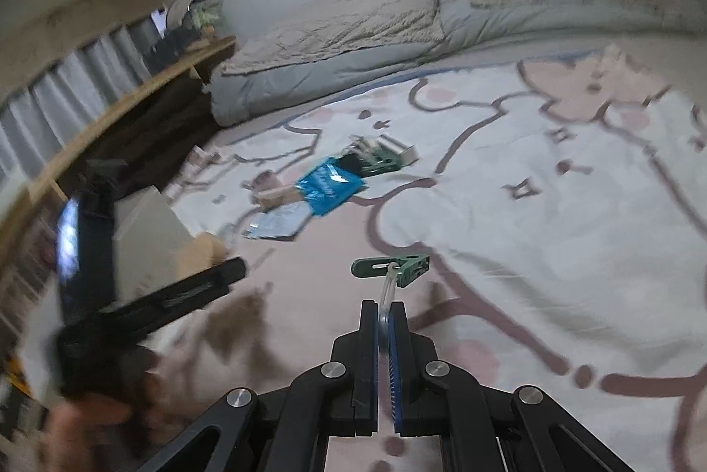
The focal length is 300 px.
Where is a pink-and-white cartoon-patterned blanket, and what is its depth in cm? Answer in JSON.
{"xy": [589, 222], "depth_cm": 18.3}
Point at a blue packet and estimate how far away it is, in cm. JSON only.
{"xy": [328, 184], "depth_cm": 32.7}
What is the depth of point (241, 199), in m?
0.449
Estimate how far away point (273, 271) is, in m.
0.282
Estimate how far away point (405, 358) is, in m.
0.086
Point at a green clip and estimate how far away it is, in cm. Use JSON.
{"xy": [415, 266], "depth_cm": 16.1}
